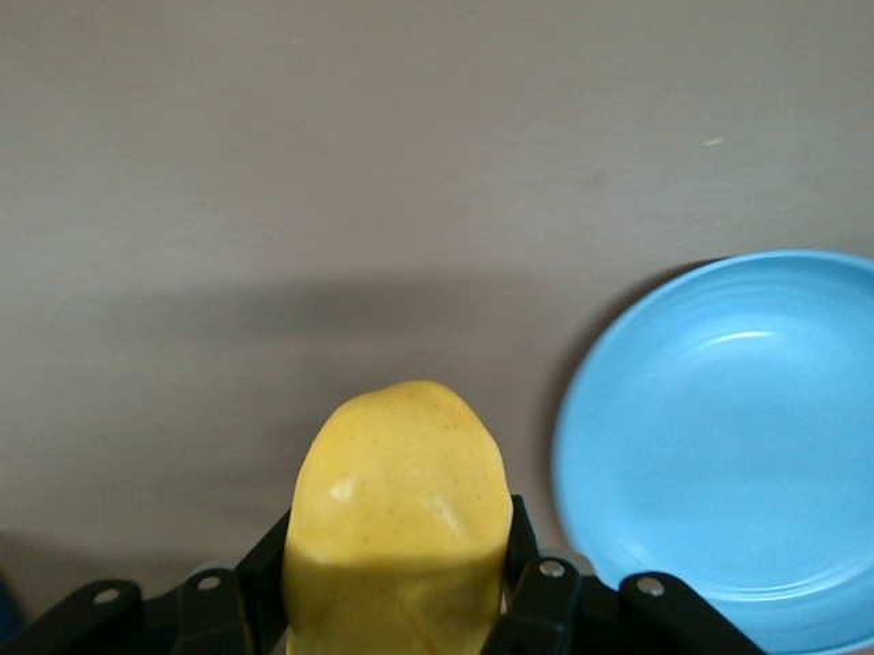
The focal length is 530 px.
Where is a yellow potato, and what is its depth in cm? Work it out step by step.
Location: (399, 528)
Edge pixels: (291, 518), (510, 518)
Apparent size = 510 - 291 = 219 px
True size: about 5.5 cm
Distance from the camera = focal length * true size / apparent size = 530 * 5.5 / 219 = 13.3 cm
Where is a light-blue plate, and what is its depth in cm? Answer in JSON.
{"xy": [714, 446], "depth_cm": 25.7}
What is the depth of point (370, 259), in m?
0.270
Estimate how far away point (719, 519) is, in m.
0.261
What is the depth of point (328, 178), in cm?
26.7
